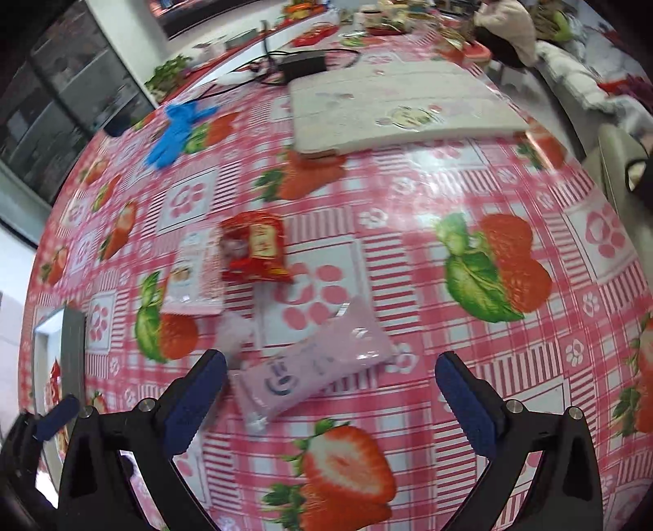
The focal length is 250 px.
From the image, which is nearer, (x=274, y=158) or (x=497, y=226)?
(x=497, y=226)

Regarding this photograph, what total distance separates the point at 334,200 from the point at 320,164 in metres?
0.044

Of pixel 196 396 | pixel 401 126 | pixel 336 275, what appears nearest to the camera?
pixel 196 396

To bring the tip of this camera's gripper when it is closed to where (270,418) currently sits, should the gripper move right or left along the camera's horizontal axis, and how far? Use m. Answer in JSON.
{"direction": "left", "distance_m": 0.034}

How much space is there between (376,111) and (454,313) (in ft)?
0.636

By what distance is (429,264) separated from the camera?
148 millimetres

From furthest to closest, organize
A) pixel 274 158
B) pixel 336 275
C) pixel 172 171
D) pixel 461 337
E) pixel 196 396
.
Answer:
pixel 172 171 → pixel 274 158 → pixel 336 275 → pixel 461 337 → pixel 196 396

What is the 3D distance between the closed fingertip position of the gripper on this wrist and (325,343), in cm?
0.6

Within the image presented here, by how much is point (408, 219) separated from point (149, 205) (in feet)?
0.925

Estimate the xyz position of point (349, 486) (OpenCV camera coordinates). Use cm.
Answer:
(1.1, 11.9, 10.9)

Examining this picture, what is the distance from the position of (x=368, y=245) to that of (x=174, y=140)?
30.9 cm

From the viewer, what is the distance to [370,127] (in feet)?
0.624

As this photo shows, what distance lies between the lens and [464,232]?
5.94 inches

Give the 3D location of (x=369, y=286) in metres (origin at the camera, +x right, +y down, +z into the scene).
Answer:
(0.024, 0.004, 0.151)

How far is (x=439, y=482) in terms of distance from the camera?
100 millimetres

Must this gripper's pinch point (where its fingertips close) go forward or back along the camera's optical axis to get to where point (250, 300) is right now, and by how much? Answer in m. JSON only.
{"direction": "forward", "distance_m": 0.032}

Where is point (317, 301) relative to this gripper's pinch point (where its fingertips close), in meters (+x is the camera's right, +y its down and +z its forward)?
(-0.008, -0.023, 0.024)

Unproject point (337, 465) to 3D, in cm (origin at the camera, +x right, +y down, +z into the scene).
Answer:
(0.5, 10.6, 11.6)

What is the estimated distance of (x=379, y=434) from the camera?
0.390 ft

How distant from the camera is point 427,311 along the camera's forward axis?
138mm

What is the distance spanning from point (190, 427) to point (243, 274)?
9.5 cm

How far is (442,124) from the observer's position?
0.588 feet

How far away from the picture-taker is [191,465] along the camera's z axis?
4.93 inches

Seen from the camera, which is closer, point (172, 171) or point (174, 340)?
point (174, 340)

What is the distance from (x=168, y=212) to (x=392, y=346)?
0.245 meters

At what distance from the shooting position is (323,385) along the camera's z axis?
125mm

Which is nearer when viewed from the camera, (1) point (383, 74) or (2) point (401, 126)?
(2) point (401, 126)
